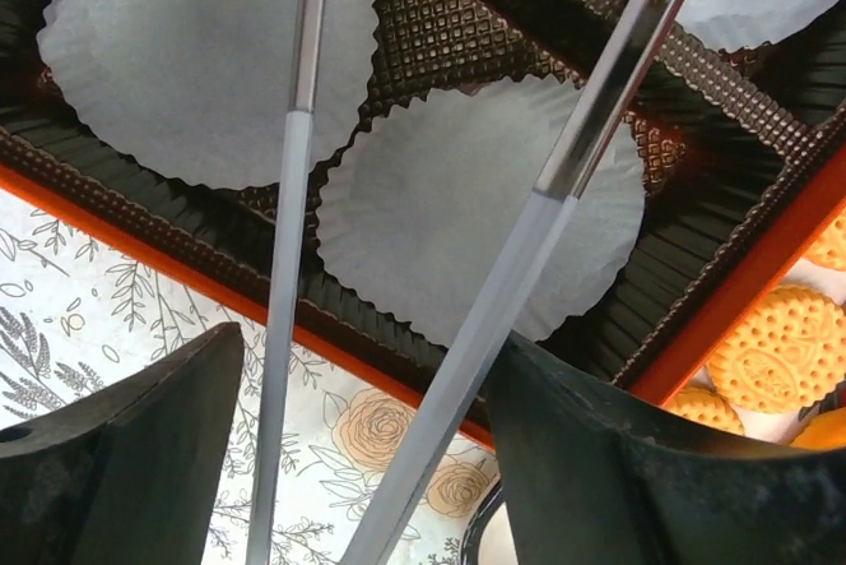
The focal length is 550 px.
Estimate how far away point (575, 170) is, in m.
0.108
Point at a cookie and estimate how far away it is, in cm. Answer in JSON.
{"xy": [779, 364], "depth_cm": 18.9}
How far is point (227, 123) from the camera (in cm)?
16.2
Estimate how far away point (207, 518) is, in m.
0.094
